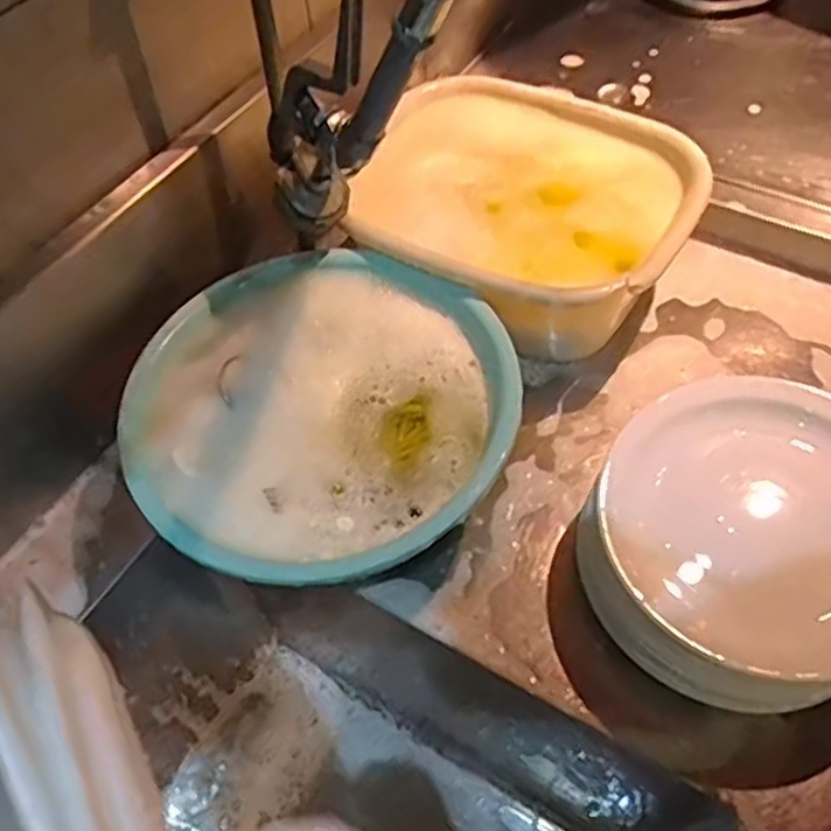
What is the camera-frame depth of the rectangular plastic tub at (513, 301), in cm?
78.0
